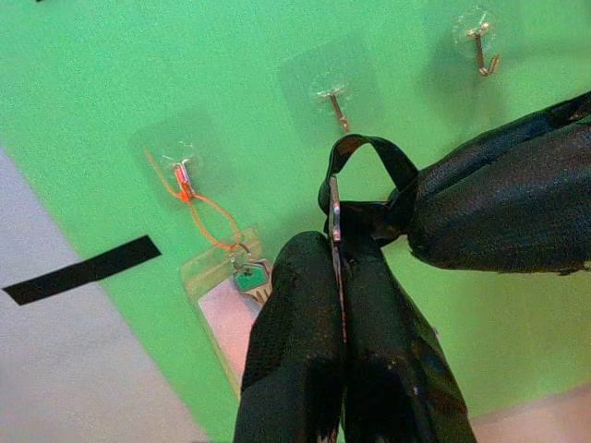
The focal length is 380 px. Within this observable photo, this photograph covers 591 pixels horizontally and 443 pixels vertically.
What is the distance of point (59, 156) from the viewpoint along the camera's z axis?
0.225 meters

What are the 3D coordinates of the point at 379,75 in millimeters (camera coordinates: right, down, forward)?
(48, -87, 220)

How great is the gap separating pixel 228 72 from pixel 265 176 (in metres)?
0.065

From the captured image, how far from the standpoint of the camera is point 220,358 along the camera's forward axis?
242mm

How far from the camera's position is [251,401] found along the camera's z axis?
5.8 cm

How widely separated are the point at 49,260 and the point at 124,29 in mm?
159

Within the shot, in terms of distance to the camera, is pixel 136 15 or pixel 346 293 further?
pixel 136 15

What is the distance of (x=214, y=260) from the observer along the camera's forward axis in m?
0.257

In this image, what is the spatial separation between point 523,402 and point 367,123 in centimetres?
29.7

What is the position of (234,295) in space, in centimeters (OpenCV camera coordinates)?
(-4.1, 4.7, 23.8)

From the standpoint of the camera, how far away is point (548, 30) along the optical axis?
218 mm

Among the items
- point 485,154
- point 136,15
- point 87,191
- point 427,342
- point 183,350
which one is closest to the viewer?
point 427,342

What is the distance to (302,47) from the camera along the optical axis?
211mm

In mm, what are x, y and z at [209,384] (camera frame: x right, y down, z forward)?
(-72, 131, 302)

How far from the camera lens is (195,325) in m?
0.278

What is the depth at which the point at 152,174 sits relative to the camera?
0.232 meters

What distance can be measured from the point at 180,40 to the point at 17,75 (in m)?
0.093

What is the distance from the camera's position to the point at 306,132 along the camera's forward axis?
0.749 feet

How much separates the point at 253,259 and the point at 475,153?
0.608 feet

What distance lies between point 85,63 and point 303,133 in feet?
0.422

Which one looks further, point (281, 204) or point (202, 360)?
point (202, 360)

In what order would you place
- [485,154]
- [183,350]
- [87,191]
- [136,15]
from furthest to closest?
1. [183,350]
2. [87,191]
3. [136,15]
4. [485,154]

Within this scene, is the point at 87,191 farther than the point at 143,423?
No
